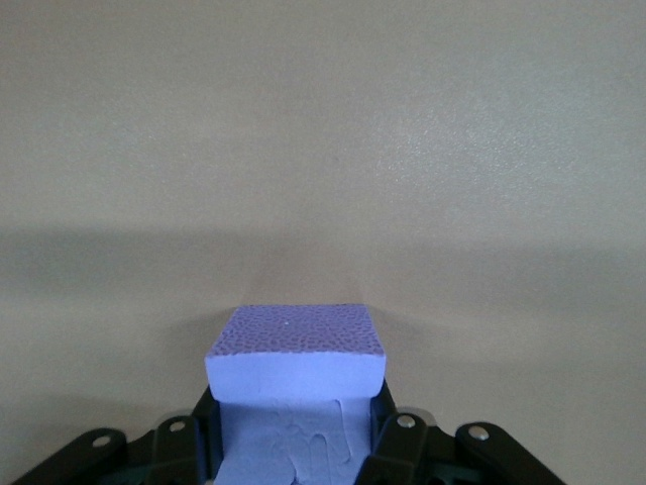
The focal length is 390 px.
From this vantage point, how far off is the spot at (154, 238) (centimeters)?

Looks like 17.8cm.

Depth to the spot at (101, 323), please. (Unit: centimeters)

It's 18.1cm away.

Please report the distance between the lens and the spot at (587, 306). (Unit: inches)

7.5in, roughly.

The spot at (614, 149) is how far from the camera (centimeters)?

That's 18.3cm.

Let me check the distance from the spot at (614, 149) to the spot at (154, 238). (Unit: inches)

Roughly 8.6in.

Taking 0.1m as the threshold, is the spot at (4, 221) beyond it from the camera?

Yes.

